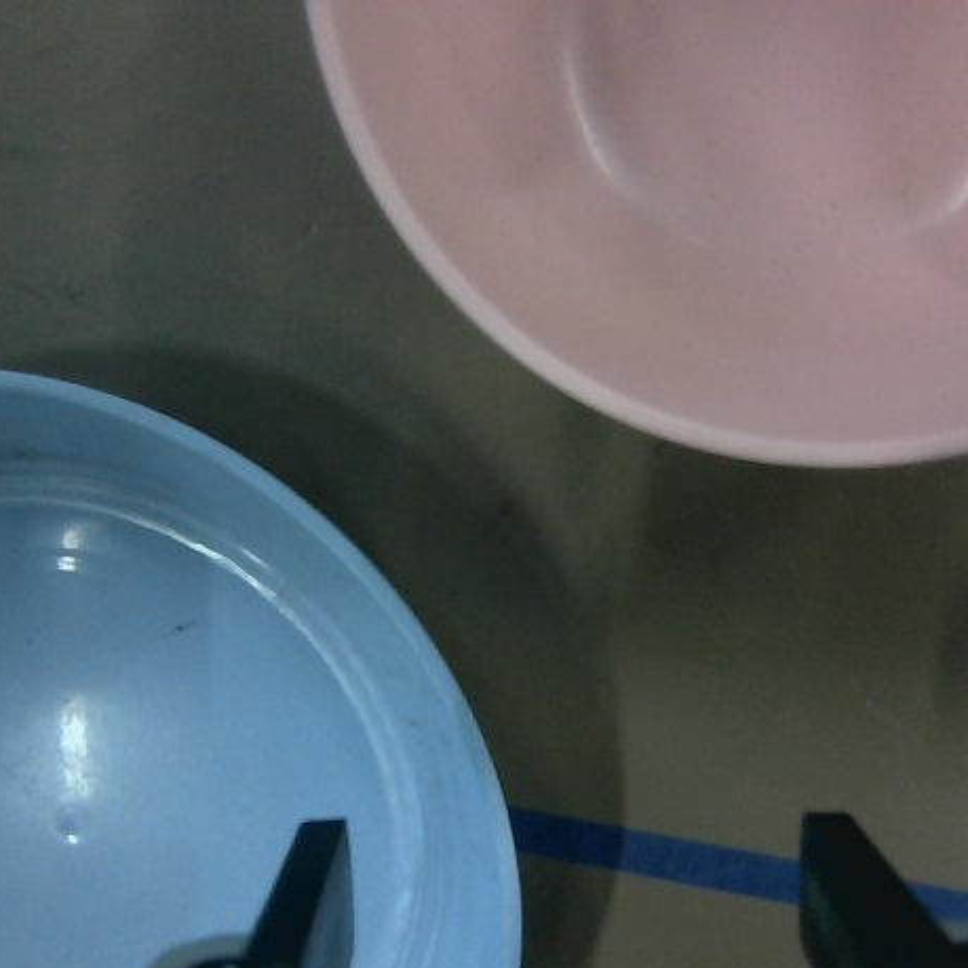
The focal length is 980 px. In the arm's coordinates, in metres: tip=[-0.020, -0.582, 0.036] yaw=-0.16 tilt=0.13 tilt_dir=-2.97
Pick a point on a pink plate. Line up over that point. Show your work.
Pink plate: at (787, 230)
Where the gripper would land: (584, 772)
Offset right in the image ≈ 0.035 m
Offset up in the image ≈ 0.103 m
Image right, in the arm's axes = (cos(yaw), sin(yaw)) = (cos(-0.16), sin(-0.16)) = (0.987, -0.159)
Image up, in the arm's axes = (-sin(yaw), cos(yaw)) = (0.159, 0.987)
Move = offset right × image right + offset up × image up = 0.035 × (0.987, -0.159) + 0.103 × (0.159, 0.987) = (0.051, 0.096) m
Target = tip + move = (-0.020, -0.582) + (0.051, 0.096) = (0.031, -0.486) m
Length of the move = √(0.051² + 0.096²) = 0.109 m
Lined up before the move (within 0.02 m)? 0.109 ≥ 0.02, so no
